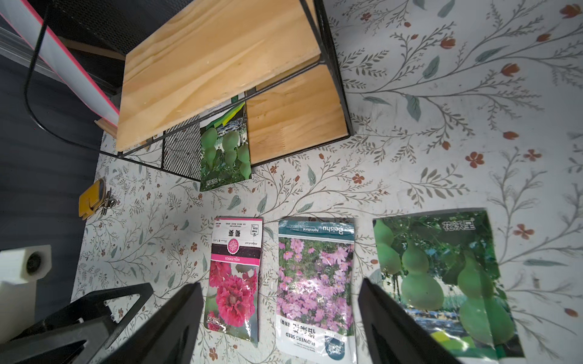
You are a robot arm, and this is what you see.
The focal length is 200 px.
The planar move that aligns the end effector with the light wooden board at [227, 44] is 58 millimetres to the left and 109 millimetres up.
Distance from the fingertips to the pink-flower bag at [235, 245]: 280 millimetres.
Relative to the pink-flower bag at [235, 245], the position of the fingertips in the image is lower.
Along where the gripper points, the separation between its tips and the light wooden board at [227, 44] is 182 millimetres.
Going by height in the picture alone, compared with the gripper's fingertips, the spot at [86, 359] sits lower.
